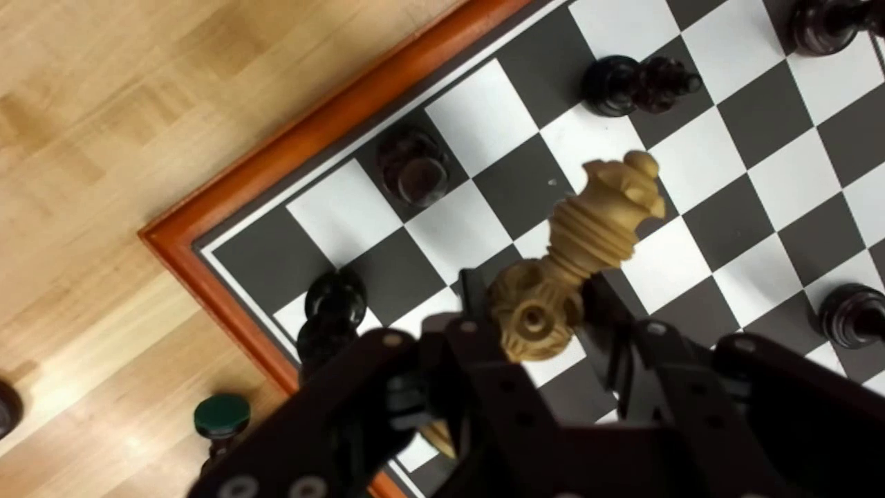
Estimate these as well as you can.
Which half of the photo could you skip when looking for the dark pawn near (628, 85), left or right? left
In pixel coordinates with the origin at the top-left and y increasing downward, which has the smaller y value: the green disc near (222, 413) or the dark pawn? the dark pawn
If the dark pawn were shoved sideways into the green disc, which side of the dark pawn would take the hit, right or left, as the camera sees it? left
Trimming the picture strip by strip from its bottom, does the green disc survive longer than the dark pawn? no
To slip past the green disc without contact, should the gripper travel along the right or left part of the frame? right
